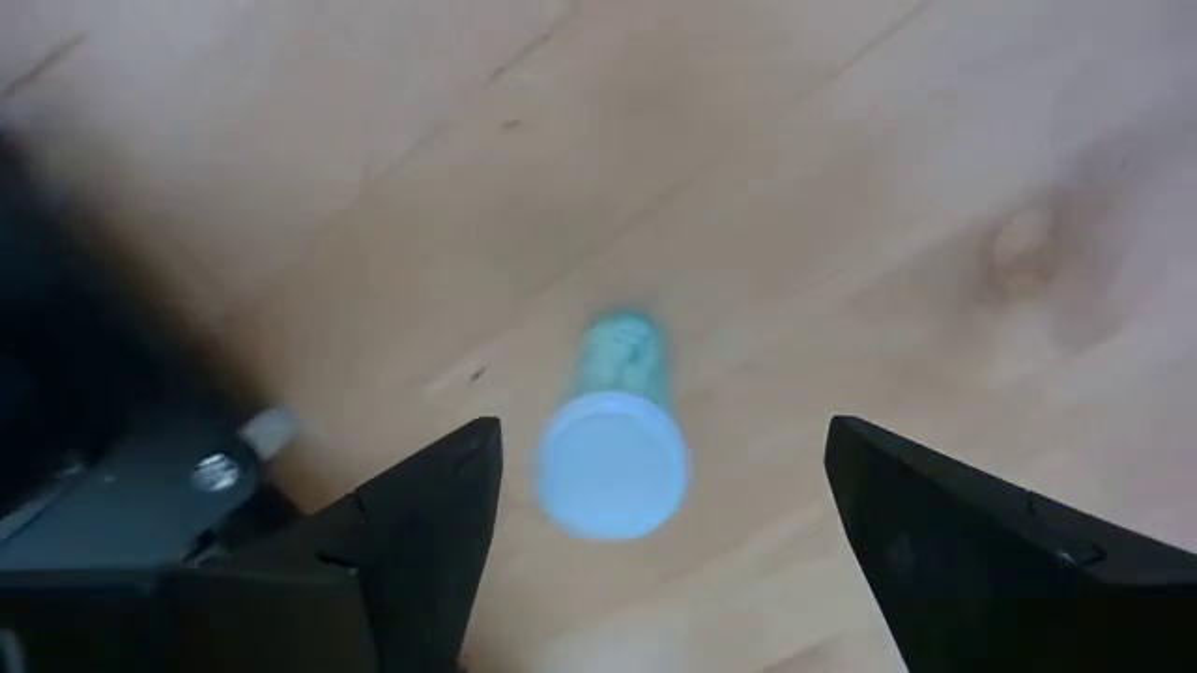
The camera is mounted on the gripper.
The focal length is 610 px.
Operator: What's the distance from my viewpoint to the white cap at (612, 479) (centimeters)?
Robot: 10.6 cm
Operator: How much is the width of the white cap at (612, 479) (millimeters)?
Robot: 26 mm
